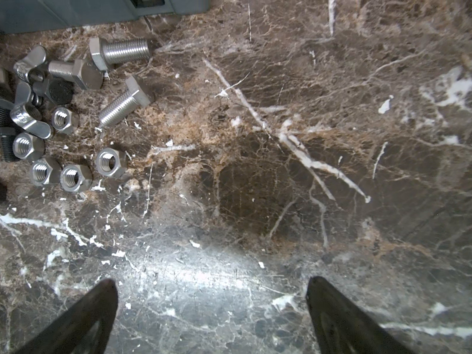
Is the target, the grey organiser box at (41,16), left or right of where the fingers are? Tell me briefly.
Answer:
Easy: left.
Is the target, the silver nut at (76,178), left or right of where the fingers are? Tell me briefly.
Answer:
Easy: left.
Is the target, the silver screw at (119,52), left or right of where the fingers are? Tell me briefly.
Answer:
Easy: left.
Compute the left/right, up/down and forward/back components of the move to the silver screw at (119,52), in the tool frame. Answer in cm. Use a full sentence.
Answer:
It's 8.4 cm left, 10.0 cm up and 14.1 cm forward in the gripper's frame.
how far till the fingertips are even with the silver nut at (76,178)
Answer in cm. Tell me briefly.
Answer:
Looks like 11.3 cm.
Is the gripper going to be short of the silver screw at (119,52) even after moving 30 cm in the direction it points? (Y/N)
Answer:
N
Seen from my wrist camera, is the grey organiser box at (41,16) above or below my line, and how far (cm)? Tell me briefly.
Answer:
13.0 cm up in the wrist view.
